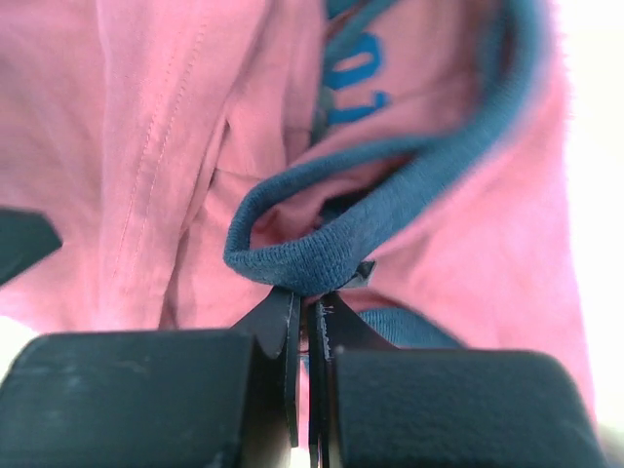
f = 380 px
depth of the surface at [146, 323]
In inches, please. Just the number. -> 6.5
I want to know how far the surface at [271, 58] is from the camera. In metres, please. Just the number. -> 0.149
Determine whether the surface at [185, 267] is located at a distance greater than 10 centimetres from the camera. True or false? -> True
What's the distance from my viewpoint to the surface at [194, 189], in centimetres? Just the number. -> 15.8
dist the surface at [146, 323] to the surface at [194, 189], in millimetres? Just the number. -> 62
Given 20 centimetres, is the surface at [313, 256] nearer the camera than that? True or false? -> True
